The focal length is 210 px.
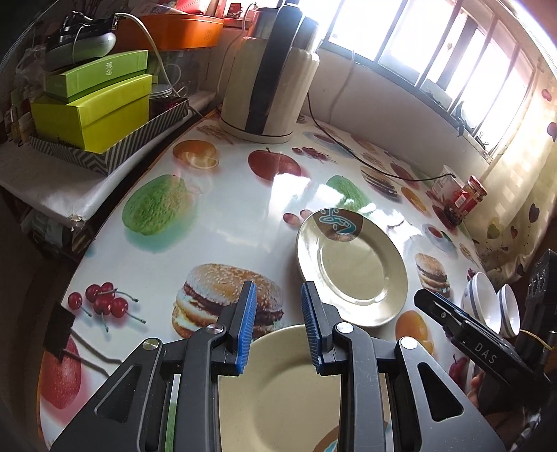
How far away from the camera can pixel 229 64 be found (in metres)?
0.407

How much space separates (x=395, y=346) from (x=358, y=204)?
27.9 centimetres

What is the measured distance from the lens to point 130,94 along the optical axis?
21.3 cm

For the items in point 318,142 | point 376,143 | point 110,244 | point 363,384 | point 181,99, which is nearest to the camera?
point 363,384

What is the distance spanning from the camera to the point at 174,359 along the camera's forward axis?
61 millimetres

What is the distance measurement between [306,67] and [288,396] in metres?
0.403

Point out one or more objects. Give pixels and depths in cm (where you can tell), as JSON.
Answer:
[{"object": "binder clip", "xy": [63, 334]}, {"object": "cream kettle", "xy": [268, 80], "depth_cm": 25.4}]

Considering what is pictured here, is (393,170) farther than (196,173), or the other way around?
(393,170)

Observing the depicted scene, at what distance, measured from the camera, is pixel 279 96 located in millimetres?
282

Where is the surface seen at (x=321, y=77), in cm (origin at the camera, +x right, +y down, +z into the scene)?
(11.4, -40.1, 43.2)

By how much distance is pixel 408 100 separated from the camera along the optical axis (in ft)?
1.390

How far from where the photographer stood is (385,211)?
33.1 centimetres

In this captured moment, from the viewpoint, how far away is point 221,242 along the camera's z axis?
0.682ft

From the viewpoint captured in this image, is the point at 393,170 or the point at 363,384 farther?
the point at 393,170

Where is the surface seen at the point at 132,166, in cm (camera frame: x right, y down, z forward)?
(-21.5, -10.0, 25.4)

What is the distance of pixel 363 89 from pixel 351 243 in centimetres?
45.7

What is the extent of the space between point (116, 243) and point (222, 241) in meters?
0.112

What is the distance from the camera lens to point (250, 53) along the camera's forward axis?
23.4 cm
